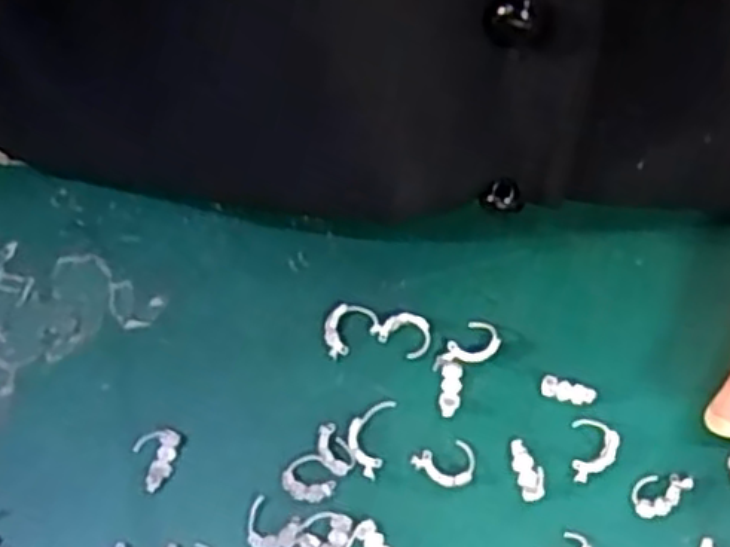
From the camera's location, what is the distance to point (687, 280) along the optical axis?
237mm

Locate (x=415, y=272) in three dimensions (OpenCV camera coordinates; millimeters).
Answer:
(13, 0, 247)

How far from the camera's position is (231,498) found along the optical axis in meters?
0.233

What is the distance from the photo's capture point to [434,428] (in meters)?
0.232

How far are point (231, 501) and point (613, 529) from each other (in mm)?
92

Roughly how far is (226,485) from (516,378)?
0.076 m

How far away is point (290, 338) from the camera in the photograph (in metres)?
0.246

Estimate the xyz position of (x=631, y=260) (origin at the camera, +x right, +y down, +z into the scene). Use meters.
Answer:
(0.070, -0.003, 0.241)

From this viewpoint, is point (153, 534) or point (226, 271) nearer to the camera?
point (153, 534)

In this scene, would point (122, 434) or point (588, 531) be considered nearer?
point (588, 531)

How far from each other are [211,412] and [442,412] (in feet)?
0.190

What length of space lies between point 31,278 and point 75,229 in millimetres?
17

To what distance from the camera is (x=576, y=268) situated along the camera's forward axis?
24.3cm

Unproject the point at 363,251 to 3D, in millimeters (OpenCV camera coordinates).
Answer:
(0, -6, 253)

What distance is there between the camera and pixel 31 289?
26.1 centimetres

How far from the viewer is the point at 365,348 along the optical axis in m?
0.241

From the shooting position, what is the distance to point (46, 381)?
250 mm

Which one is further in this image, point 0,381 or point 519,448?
point 0,381

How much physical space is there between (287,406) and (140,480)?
0.039 m

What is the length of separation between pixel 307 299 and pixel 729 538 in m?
0.120

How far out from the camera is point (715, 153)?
0.206 meters
